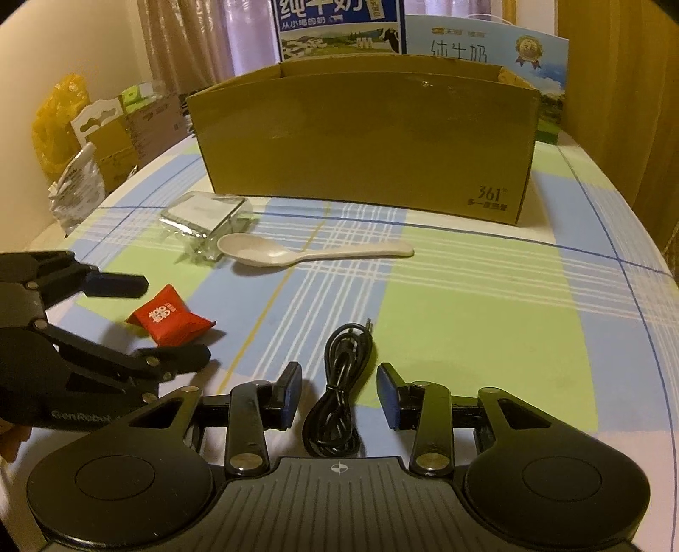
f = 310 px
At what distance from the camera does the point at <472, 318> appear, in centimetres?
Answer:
about 19.3 centimetres
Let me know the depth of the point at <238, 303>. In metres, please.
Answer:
about 0.222 metres
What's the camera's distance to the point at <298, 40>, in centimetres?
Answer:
about 41.5 centimetres
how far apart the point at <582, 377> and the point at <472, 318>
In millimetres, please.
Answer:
about 86 millimetres
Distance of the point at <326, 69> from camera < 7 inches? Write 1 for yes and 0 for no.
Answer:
0
